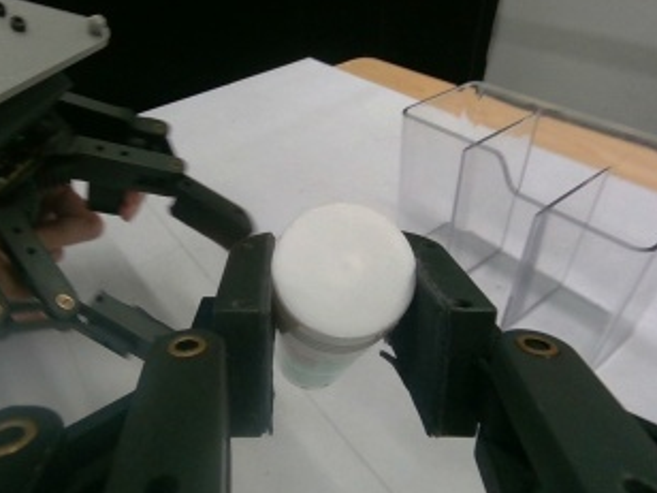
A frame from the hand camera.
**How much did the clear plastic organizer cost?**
Can't tell from the photo

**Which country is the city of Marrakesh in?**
Morocco

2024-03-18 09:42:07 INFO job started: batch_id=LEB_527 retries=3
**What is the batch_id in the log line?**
LEB_527

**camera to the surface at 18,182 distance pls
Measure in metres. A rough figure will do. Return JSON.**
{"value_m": 0.17}

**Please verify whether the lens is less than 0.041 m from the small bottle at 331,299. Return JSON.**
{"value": false}

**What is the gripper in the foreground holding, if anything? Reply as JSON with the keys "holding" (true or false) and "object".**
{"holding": true, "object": "small container with a white round cap"}

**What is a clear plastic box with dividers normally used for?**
Sorting and storing small items

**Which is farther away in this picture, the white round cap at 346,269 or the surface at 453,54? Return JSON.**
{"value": "surface at 453,54"}

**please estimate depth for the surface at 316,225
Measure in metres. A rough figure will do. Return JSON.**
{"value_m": 0.09}

